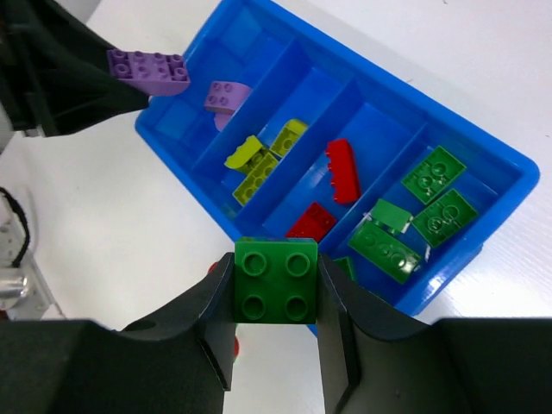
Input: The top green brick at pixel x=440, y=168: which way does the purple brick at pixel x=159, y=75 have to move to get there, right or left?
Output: right
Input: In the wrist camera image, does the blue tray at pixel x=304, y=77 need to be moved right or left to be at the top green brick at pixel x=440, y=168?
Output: right
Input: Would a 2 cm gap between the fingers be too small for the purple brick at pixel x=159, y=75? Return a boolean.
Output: true
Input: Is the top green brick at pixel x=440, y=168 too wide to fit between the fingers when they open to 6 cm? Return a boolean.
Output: false
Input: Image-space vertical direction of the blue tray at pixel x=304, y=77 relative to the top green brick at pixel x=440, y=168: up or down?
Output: up
